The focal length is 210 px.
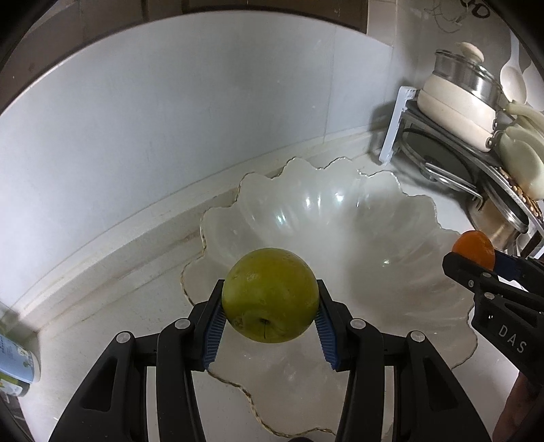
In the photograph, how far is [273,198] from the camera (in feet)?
0.742

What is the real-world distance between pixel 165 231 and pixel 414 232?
0.998 feet

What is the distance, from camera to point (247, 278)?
0.088 meters

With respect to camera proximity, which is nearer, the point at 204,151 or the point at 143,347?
the point at 143,347

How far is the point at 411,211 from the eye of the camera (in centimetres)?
21.7

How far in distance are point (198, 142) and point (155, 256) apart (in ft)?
0.486

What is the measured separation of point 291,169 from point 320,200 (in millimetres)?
50

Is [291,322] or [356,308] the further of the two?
[356,308]

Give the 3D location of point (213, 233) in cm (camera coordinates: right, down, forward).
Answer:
(-5.1, 0.3, 18.3)

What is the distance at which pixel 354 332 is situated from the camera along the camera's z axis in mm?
66

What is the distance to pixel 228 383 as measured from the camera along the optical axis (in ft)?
0.339

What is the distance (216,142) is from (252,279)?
0.582 feet

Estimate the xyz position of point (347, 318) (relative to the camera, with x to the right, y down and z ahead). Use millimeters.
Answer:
(32, 37, 77)

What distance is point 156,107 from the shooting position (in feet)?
0.470

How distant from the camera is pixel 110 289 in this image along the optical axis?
0.670 feet

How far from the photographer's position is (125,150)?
15.0cm

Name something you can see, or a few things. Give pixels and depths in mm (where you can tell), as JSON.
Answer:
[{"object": "green fruit", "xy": [270, 295], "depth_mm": 82}, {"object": "glass bowl", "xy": [340, 217]}]
